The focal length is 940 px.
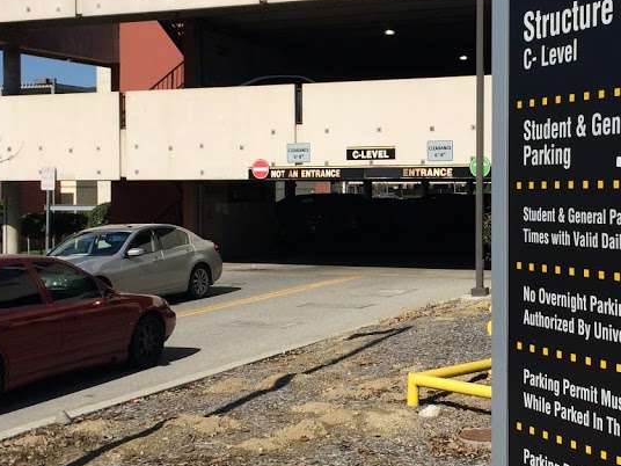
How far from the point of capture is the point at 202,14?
89.5 ft

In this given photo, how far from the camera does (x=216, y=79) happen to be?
1181 inches

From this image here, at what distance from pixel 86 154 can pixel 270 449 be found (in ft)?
70.0

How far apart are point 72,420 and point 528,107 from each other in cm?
681

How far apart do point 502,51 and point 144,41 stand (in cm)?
3135

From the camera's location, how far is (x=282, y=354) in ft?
38.4

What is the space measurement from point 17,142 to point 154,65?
6141 millimetres

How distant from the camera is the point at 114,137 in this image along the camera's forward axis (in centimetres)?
2707

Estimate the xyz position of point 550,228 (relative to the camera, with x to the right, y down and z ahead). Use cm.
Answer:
(75, -1, 288)

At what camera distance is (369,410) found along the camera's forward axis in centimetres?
832

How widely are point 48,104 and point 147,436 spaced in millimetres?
21670

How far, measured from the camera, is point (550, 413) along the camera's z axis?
2883 mm

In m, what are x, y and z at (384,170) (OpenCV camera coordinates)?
(1.91, -1.61, 24.23)

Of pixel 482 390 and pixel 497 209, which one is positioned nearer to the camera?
pixel 497 209

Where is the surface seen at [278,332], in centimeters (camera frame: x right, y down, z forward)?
(-46, 148, 1421)

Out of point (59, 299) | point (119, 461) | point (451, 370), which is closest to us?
point (119, 461)

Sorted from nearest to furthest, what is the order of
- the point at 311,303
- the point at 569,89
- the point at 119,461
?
the point at 569,89
the point at 119,461
the point at 311,303

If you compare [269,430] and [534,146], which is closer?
[534,146]

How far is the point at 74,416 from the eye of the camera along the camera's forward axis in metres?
8.97

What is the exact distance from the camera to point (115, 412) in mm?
9083

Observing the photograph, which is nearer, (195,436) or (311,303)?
(195,436)

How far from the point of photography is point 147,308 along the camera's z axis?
38.9 feet

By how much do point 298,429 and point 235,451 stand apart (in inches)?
25.5
